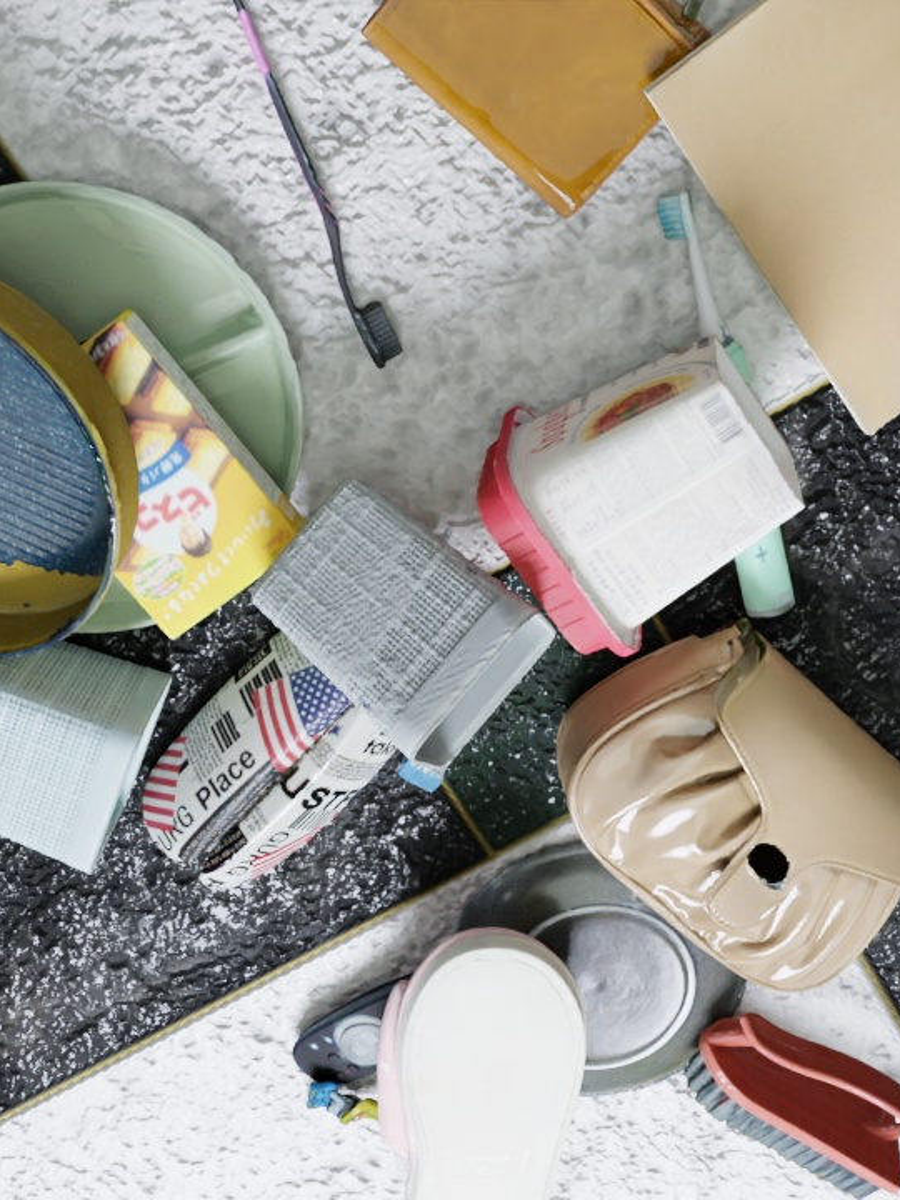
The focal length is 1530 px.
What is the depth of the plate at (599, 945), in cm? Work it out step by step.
Edges: (490, 880), (690, 1060)
Actual size parallel to the image plane ≈ 15.7 cm
Size in the image = √((690 − 490)² + (1060 − 880)²) = 269 px
Distance = focal length × actual size ÷ size in the image = 1530 × 15.7 ÷ 269 = 89.3 cm
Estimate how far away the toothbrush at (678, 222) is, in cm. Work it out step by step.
Edges: (681, 191), (776, 616)
Actual size parallel to the image plane ≈ 21.7 cm
Size in the image = √((776 − 681)² + (616 − 191)²) = 435 px
Distance = focal length × actual size ÷ size in the image = 1530 × 21.7 ÷ 435 = 76.3 cm
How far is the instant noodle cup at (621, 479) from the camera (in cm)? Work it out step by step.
Edges: (515, 570), (757, 400)
Actual size parallel to the image plane ≈ 14.0 cm
Size in the image = √((757 − 515)² + (570 − 400)²) = 296 px
Distance = focal length × actual size ÷ size in the image = 1530 × 14.0 ÷ 296 = 72.4 cm
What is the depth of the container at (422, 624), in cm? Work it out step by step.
Edges: (295, 537), (497, 706)
Actual size parallel to the image plane ≈ 12.6 cm
Size in the image = √((497 − 295)² + (706 − 537)²) = 263 px
Distance = focal length × actual size ÷ size in the image = 1530 × 12.6 ÷ 263 = 73.3 cm
